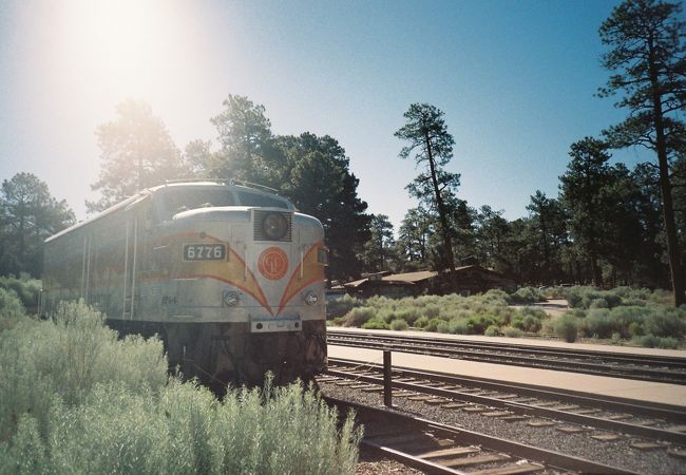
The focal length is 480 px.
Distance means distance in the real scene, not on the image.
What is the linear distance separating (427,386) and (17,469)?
7.69 m

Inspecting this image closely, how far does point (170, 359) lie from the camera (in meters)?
7.80

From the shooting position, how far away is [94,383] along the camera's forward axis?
577 cm

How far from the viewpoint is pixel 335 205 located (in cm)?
5084

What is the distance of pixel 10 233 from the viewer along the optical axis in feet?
221

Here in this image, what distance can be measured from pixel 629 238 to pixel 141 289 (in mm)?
72037

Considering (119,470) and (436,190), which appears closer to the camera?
(119,470)

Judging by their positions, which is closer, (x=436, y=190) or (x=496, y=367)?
(x=496, y=367)

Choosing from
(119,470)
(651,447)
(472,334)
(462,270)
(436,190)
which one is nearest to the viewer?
(119,470)

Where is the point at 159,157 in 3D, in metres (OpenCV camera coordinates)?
(-17.78, -7.74, 46.72)

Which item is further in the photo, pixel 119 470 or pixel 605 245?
pixel 605 245

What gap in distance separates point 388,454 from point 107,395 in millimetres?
3247

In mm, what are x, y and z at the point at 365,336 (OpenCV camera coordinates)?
(970, 4218, 20562)

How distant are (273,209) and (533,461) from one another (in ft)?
17.4

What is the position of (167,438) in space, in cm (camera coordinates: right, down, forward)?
(-116, 132, 316)

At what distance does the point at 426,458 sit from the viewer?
5684 mm

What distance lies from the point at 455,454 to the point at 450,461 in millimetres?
307

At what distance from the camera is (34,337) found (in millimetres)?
8133

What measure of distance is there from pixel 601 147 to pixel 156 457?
29.3 metres

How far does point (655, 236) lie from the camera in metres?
69.7

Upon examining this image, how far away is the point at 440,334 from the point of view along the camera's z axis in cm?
2252

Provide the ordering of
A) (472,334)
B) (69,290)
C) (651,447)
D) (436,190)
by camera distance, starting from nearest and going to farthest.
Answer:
1. (651,447)
2. (69,290)
3. (472,334)
4. (436,190)

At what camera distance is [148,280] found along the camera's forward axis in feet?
28.7
